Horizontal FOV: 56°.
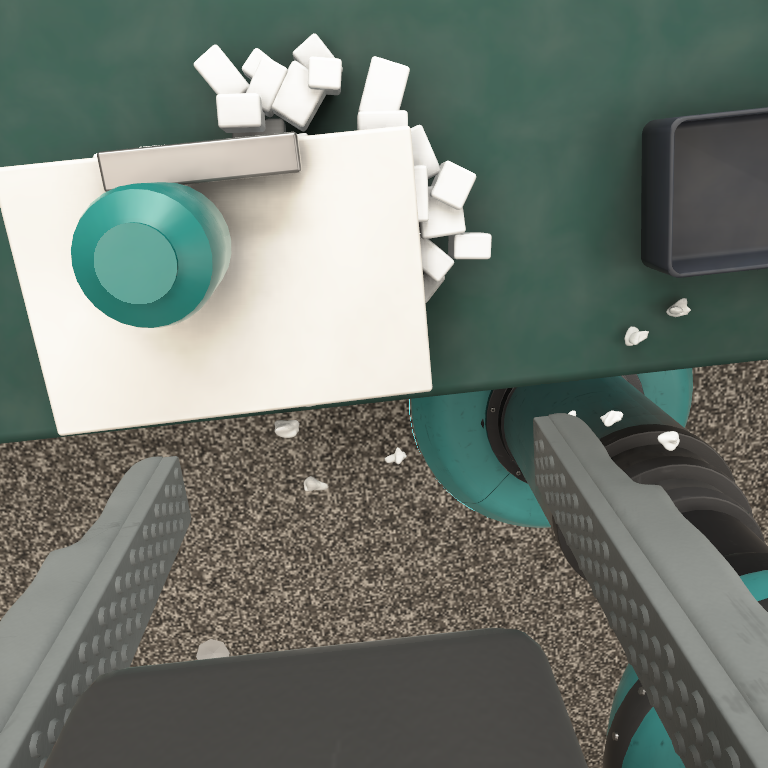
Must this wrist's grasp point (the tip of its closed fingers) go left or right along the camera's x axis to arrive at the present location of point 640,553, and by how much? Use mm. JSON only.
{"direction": "right", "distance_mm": 45}

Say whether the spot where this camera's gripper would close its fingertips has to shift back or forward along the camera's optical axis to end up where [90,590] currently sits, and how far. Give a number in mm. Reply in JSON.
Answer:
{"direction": "back", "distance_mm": 52}

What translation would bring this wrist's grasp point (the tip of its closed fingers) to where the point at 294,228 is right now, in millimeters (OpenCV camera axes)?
(-43, -104, 226)

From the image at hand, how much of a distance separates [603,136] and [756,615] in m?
0.402

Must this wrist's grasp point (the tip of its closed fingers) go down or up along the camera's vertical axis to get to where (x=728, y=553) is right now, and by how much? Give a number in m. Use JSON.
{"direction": "down", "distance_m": 0.091}

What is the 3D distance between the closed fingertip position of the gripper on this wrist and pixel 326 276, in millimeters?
250

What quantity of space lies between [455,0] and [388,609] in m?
1.195

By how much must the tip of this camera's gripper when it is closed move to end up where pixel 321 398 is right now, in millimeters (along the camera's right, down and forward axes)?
(-31, -11, 256)

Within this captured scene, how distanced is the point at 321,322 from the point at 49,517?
1114 millimetres

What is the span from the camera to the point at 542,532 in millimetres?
1373

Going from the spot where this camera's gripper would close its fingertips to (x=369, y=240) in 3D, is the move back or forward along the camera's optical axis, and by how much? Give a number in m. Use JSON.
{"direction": "forward", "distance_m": 0.231}

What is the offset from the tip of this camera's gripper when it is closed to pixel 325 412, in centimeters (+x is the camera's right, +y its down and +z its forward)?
(-9.8, 3.1, 111.5)

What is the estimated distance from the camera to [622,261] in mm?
466

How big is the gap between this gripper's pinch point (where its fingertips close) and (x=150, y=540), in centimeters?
5.0

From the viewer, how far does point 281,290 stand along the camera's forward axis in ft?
1.321

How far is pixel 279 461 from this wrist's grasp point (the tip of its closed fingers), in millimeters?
1160

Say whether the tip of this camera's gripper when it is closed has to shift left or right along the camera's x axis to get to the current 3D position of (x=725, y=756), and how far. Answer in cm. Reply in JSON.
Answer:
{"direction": "right", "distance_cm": 4.3}

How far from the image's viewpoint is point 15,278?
45.3 cm

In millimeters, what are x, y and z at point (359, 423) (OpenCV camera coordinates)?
(-44, 71, 1291)

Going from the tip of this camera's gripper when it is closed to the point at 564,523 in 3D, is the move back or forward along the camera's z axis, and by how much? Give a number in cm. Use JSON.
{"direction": "back", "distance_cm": 2.4}
